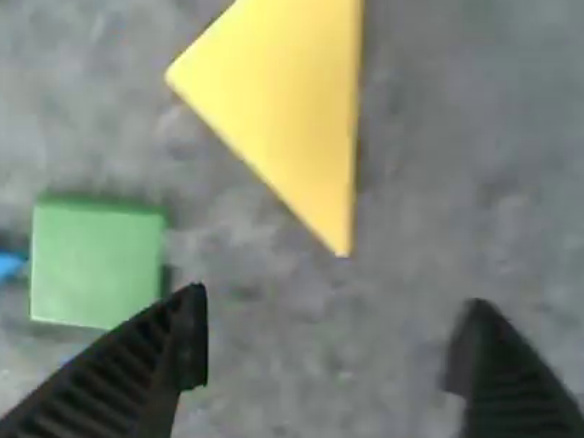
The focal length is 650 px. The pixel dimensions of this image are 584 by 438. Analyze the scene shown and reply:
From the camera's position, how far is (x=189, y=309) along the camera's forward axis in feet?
0.376

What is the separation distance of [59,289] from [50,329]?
17 millimetres

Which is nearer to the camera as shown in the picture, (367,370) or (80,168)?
(80,168)

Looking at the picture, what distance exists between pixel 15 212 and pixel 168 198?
0.140 ft

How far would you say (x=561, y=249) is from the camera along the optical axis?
19.1 cm

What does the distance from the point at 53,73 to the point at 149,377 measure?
3.97 inches

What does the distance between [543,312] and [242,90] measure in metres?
0.108

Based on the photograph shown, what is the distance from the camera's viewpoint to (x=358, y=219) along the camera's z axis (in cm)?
18.5

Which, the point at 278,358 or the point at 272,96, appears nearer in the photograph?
the point at 272,96

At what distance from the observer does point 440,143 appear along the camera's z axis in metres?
0.181

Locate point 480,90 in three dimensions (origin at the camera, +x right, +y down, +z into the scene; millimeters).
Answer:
(50, -35, 179)

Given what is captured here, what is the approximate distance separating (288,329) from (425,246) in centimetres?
4.6

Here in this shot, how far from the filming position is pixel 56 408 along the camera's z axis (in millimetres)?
90

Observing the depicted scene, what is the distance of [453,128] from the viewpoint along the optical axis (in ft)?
0.593

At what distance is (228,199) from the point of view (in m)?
0.180

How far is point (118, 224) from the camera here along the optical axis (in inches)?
6.69

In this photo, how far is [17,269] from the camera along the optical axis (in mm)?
179

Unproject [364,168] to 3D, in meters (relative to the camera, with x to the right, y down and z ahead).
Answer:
(0.020, -0.014, 0.181)

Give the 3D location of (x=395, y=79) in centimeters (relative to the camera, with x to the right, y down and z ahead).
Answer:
(2.8, -3.7, 17.6)

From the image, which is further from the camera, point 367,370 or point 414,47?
point 367,370

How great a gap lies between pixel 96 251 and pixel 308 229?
5.9 cm
